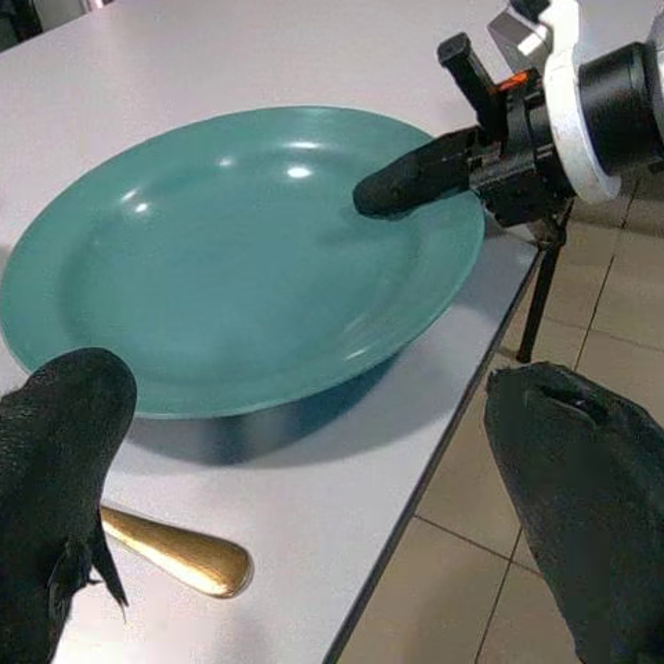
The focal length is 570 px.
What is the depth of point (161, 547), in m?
0.194
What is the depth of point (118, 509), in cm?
20.9
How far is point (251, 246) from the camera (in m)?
0.298
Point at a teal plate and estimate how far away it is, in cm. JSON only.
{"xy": [215, 256], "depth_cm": 29.8}
